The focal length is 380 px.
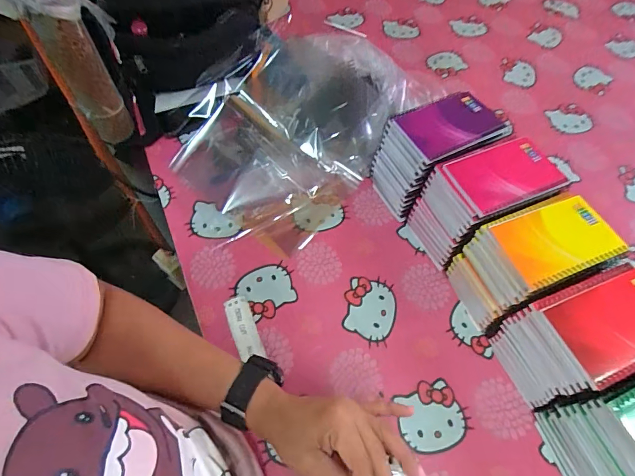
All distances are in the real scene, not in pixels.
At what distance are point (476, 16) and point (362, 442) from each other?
3.027 ft

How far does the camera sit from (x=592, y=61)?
778mm

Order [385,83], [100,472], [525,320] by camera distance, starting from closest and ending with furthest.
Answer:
[100,472] → [525,320] → [385,83]

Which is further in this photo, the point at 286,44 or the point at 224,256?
the point at 286,44

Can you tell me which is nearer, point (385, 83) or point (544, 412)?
point (544, 412)

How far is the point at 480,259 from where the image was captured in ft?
1.50

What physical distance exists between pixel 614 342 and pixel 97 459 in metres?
0.44

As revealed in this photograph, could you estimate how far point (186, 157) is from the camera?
63.4 centimetres

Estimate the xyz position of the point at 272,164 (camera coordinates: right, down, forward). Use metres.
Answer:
(-0.072, -0.119, 0.614)

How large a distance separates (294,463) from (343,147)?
451 millimetres

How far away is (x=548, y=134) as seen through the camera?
0.68m

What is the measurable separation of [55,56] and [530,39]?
90.1 centimetres

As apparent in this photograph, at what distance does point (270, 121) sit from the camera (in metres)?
0.64

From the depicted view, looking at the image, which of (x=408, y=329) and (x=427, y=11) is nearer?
(x=408, y=329)

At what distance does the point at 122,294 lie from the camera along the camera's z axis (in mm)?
368

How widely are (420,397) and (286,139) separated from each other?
0.43 metres

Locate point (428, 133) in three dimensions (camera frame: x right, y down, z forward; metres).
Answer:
(0.149, -0.140, 0.508)

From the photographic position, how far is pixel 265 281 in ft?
1.74

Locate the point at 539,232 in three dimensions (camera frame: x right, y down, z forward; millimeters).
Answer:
(246, -6, 417)

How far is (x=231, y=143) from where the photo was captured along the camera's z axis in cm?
62.3

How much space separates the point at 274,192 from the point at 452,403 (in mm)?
383

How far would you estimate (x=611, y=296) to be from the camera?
1.278ft

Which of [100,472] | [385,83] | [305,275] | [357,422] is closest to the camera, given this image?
[100,472]
